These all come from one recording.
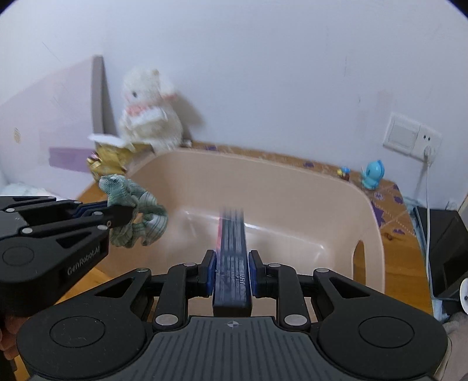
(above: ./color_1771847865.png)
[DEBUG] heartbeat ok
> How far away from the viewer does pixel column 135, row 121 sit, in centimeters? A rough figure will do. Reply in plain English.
The scene depth at pixel column 135, row 121 is 43 centimetres.
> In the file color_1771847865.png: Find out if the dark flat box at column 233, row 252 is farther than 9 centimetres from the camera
Yep
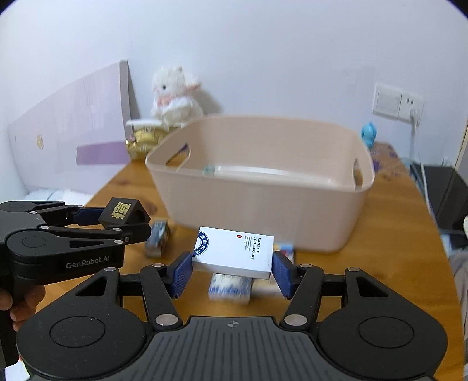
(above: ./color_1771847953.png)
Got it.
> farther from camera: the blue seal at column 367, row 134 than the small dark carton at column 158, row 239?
Yep
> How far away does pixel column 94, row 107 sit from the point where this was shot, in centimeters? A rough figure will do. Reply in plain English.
In this image, the depth of pixel column 94, row 107 is roughly 64 centimetres.
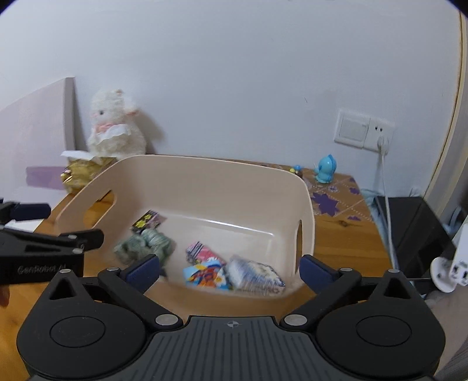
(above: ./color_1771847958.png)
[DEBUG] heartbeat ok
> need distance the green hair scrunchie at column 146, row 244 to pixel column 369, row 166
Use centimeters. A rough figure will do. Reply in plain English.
The green hair scrunchie at column 146, row 244 and pixel column 369, row 166 sit about 60 centimetres from each other.
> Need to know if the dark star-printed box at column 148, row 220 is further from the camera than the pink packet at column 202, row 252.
Yep
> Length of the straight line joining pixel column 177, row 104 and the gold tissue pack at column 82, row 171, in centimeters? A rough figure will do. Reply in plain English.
The segment joining pixel column 177, row 104 and the gold tissue pack at column 82, row 171 has a length of 30 centimetres.
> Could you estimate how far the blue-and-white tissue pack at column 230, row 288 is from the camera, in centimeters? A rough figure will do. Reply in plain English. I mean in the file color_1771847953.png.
The distance between the lens and the blue-and-white tissue pack at column 230, row 288 is 23 centimetres.
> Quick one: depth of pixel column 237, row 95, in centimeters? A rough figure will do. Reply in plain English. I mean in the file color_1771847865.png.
The distance between the lens and pixel column 237, row 95 is 47 centimetres.
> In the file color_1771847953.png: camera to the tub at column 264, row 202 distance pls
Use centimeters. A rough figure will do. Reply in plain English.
The tub at column 264, row 202 sits 24 centimetres from the camera.
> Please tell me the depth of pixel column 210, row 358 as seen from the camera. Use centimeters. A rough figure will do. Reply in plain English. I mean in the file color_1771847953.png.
The distance from the camera to pixel column 210, row 358 is 4 centimetres.
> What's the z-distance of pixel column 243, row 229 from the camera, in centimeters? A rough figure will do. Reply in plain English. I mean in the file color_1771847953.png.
Pixel column 243, row 229 lies at roughly 28 centimetres from the camera.
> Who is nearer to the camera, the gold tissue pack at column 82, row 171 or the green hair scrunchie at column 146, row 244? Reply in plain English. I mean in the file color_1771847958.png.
When the gold tissue pack at column 82, row 171 and the green hair scrunchie at column 146, row 244 are compared by distance to the camera, the closer is the green hair scrunchie.
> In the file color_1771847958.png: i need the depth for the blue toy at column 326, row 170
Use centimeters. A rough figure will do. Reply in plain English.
The picture puts the blue toy at column 326, row 170 at a depth of 49 centimetres.
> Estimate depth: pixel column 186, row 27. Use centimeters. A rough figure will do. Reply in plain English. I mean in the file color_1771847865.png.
In camera coordinates, pixel column 186, row 27 has a depth of 38 centimetres.
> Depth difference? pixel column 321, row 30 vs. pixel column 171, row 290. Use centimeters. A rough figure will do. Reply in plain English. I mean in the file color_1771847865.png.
The depth of pixel column 321, row 30 exceeds that of pixel column 171, row 290 by 24 centimetres.
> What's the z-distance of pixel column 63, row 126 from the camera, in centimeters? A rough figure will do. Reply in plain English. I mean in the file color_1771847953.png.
The camera sees pixel column 63, row 126 at a depth of 73 centimetres.
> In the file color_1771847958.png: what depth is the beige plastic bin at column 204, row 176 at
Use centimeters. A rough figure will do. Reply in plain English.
The beige plastic bin at column 204, row 176 is at a depth of 33 centimetres.
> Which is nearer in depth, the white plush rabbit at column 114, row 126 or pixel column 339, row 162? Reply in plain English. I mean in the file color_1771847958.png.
Of the white plush rabbit at column 114, row 126 and pixel column 339, row 162, the lower depth value goes to the white plush rabbit at column 114, row 126.
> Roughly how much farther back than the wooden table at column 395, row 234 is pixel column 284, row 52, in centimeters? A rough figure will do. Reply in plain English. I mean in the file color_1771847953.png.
The range offset of pixel column 284, row 52 beyond the wooden table at column 395, row 234 is 19 centimetres.
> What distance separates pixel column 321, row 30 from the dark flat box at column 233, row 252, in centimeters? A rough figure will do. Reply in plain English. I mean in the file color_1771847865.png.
A string stretched from pixel column 321, row 30 to the dark flat box at column 233, row 252 would measure 47 centimetres.
